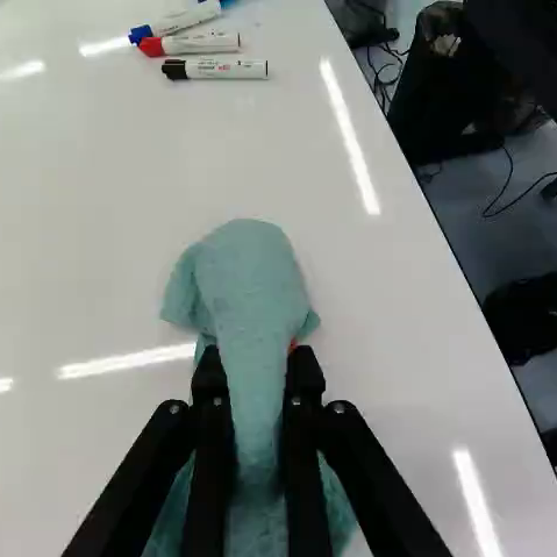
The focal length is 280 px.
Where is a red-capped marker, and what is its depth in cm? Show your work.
Location: (216, 41)
Edge pixels: (138, 47), (239, 40)
Size in pixels = √((239 - 138)² + (47 - 40)²) = 101 px
True size ≈ 12.1 cm
Depth = focal length · true size / size in pixels = 280 · 12.1 / 101 = 33.5 cm
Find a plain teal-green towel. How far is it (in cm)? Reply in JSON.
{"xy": [235, 290], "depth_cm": 16.8}
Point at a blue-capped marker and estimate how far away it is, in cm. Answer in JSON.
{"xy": [193, 18], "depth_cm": 34.2}
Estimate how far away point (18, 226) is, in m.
0.264
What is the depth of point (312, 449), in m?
0.106
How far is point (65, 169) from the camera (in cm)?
28.2
